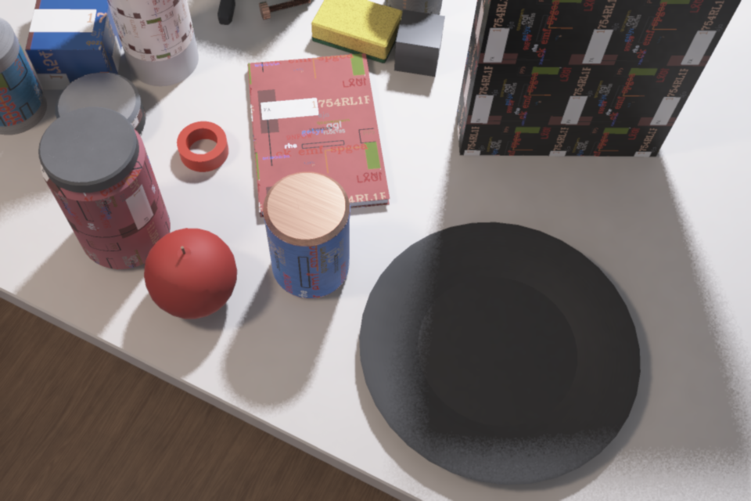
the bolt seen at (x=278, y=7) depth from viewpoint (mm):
971
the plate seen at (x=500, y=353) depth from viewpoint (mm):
786
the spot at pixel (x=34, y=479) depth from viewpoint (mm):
1562
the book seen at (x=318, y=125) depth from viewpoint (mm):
894
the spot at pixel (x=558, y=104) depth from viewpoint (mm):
822
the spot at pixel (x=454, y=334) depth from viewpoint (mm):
793
